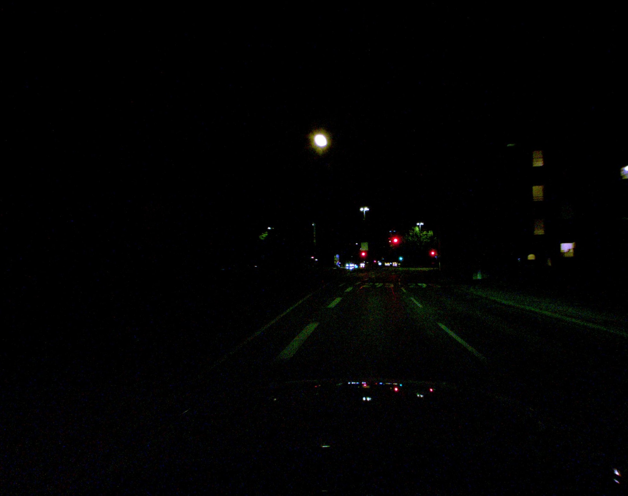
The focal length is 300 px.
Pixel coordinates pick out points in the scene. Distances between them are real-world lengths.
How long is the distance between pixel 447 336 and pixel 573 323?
361 cm

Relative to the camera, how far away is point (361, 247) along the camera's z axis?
63.2m

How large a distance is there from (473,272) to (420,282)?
4986 mm

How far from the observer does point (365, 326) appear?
7128mm

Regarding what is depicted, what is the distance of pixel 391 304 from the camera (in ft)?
36.1

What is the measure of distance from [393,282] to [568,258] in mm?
14067

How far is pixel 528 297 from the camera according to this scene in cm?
1089

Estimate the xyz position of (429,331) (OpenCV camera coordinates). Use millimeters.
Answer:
(2581, 1840, 6443)

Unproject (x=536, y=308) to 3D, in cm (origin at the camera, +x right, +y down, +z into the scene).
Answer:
(669, 179, 830)

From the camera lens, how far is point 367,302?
11.9m

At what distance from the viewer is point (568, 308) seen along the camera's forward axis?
25.9 feet

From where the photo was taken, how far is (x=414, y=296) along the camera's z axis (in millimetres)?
13532

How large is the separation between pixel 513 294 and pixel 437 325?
7387 mm

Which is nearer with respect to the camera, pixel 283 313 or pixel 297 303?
pixel 283 313

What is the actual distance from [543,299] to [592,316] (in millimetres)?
3595

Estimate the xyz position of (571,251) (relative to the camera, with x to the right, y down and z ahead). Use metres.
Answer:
(20.75, 0.21, 22.20)

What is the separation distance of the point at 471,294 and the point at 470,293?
1.87 ft

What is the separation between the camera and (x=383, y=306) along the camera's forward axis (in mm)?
10396

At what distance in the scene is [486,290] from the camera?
562 inches
